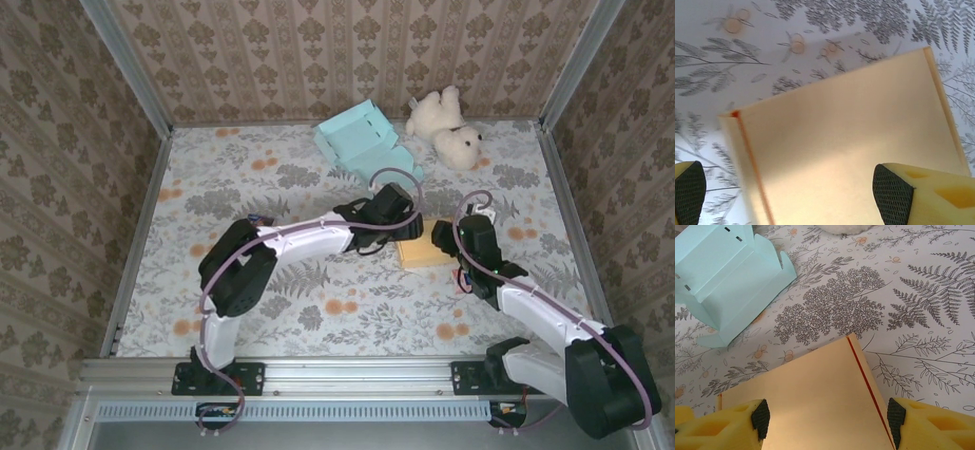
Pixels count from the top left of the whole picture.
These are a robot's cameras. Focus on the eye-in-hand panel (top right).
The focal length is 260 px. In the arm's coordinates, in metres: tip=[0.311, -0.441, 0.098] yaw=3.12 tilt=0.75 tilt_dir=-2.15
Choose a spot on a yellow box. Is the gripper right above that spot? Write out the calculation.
Yellow box: pixel (844, 130)
Going straight down, the gripper lands at: (766, 160)
Offset right in the image ~ 0.046 m
Offset up in the image ~ 0.013 m
Image right, in the arm's axes = (cos(yaw), sin(yaw)) = (cos(3.12), sin(3.12)) = (-1.000, 0.022)
Image up, in the arm's axes = (-sin(yaw), cos(yaw)) = (-0.022, -1.000)
Move = offset right * image right + offset up * image up = 0.046 * (-1.000, 0.022) + 0.013 * (-0.022, -1.000) = (-0.046, -0.012) m
New position = tip + move = (0.311, -0.441) + (-0.046, -0.012) = (0.265, -0.453) m
Length of the move = sqrt((-0.046)**2 + (-0.012)**2) = 0.048 m
Lined up (within 0.02 m)? 0.048 >= 0.02, so no
